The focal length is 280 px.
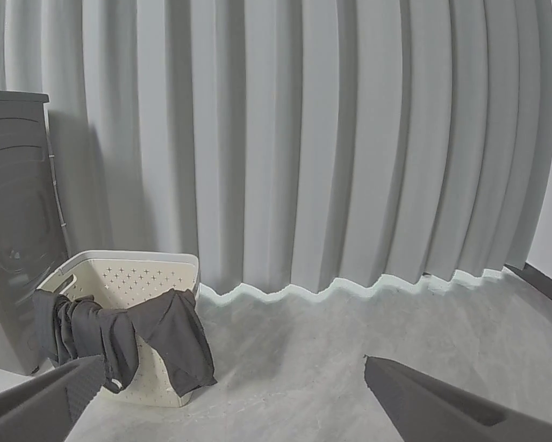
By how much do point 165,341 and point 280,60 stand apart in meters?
0.89

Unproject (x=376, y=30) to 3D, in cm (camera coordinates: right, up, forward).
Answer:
(39.2, 69.1, 89.7)

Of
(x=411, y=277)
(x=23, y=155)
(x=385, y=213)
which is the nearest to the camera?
(x=23, y=155)

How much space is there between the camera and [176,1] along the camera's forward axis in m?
0.76

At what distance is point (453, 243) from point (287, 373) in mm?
953

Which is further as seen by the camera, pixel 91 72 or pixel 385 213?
pixel 385 213

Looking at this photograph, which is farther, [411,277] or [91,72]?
[411,277]

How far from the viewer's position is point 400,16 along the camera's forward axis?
0.84m

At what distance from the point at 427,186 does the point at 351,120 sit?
0.42 m

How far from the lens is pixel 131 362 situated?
500 millimetres

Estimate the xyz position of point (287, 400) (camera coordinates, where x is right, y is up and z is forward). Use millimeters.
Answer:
(45, -489, 690)

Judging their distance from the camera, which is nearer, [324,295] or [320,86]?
[320,86]

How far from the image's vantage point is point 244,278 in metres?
1.19

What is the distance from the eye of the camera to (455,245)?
47.60 inches

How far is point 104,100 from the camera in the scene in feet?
2.66

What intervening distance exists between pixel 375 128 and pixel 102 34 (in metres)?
1.05

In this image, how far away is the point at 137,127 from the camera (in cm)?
93.7

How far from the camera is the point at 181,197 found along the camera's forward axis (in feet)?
3.25

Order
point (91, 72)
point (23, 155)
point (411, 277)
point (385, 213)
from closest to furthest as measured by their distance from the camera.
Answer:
point (23, 155), point (91, 72), point (385, 213), point (411, 277)

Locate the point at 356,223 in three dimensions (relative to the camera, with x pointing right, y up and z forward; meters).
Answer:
(0.335, -0.012, 1.160)

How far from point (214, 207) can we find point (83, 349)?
25.68 inches

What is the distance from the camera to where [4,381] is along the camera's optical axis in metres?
0.54

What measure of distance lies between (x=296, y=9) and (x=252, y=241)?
2.902 feet
